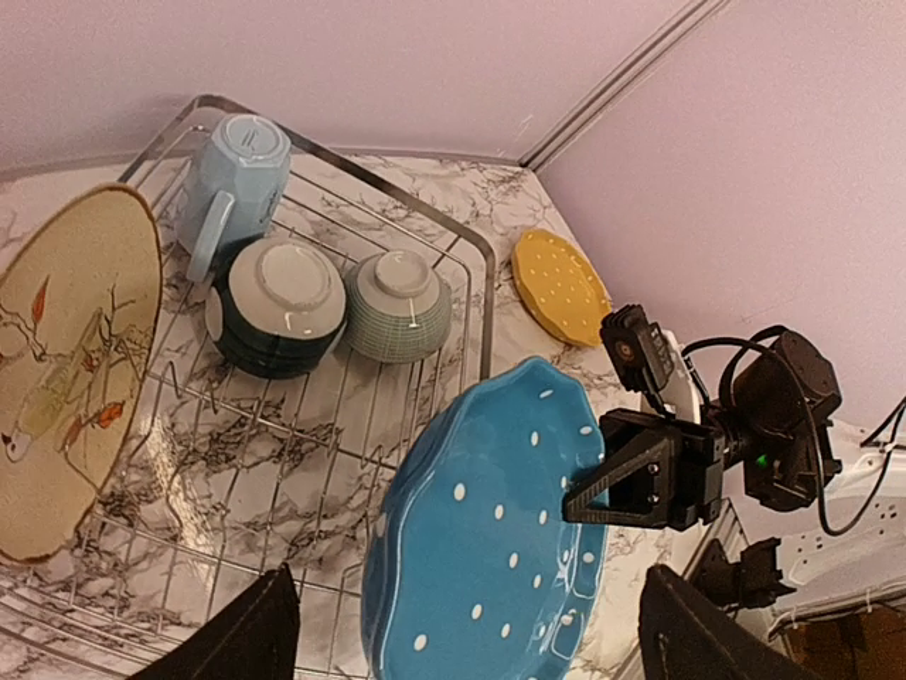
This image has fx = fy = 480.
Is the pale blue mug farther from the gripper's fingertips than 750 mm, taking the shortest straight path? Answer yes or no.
No

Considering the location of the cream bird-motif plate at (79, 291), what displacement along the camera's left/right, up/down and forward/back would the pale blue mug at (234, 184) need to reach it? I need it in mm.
Left by 40 mm, down by 84 mm, back by 101 mm

